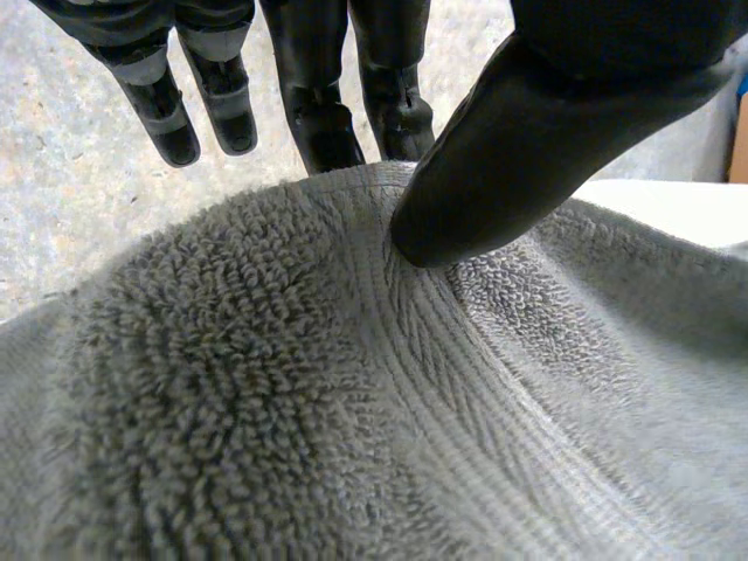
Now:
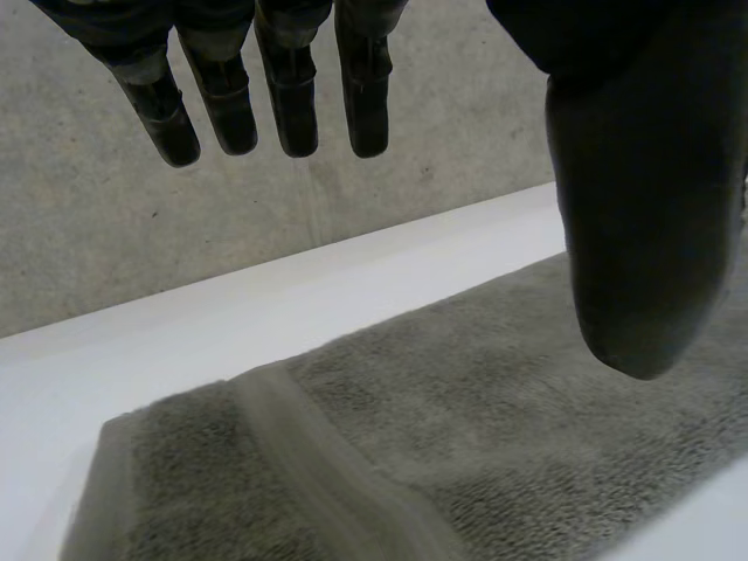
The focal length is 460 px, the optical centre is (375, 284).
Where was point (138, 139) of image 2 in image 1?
[119, 111]
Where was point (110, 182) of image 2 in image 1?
[83, 159]
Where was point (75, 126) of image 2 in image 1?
[44, 89]
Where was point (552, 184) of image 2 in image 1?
hidden
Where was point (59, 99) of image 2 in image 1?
[24, 55]
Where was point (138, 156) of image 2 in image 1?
[118, 130]
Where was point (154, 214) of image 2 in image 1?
[133, 199]
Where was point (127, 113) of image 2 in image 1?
[108, 80]
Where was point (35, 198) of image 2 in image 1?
out of view
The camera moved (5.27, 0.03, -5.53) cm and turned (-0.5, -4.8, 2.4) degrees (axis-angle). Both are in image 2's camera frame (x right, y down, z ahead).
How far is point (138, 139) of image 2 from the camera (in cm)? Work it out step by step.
In image 1: (119, 111)
Lens distortion: small
Corrected for the turn = (119, 111) rotated by (0.5, 4.8, -2.4) degrees = (160, 123)
Shift in x = 160 - 138 = 22 px
Pixels from centre = 160 - 375 = -215 px
Depth = (focal length × move right - pixels from centre × move ahead) / shift = (460 × 5.27 - (-215) × (-5.53)) / 22 = (2424.2 - 1188.95) / 22 = 1235.25 / 22 = 56.1 cm
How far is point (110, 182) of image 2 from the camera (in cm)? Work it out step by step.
In image 1: (83, 159)
Lens distortion: small
Corrected for the turn = (83, 159) rotated by (0.5, 4.8, -2.4) degrees = (129, 172)
Shift in x = 129 - 110 = 19 px
Pixels from centre = 129 - 375 = -246 px
Depth = (focal length × move right - pixels from centre × move ahead) / shift = (460 × 5.27 - (-246) × (-5.53)) / 19 = (2424.2 - 1360.38) / 19 = 1063.82 / 19 = 56.0 cm
